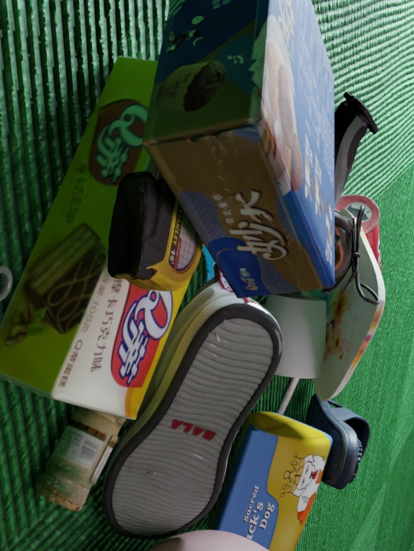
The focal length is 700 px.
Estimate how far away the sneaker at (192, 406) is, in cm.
61.2
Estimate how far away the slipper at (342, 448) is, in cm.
97.3
